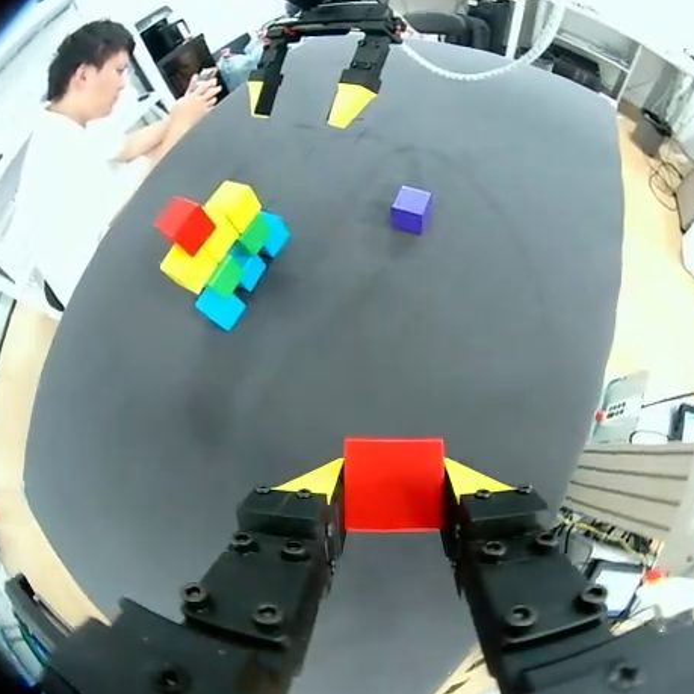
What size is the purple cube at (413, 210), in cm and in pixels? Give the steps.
Real size ≈ 3.5 cm
Edges: (390, 205), (429, 214)
Size in the image = √((429 − 390)² + (214 − 205)²) = 40 px
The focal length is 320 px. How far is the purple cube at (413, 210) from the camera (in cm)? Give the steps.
Depth = focal length × real size ÷ size in the image = 320 × 3.5 ÷ 40 = 28.0 cm
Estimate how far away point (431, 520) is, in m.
0.092
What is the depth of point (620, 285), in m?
0.272
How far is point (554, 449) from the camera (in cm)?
23.1
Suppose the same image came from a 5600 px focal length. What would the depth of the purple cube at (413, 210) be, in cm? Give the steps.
Depth = focal length × real size ÷ size in the image = 5600 × 3.5 ÷ 40 = 490.0 cm
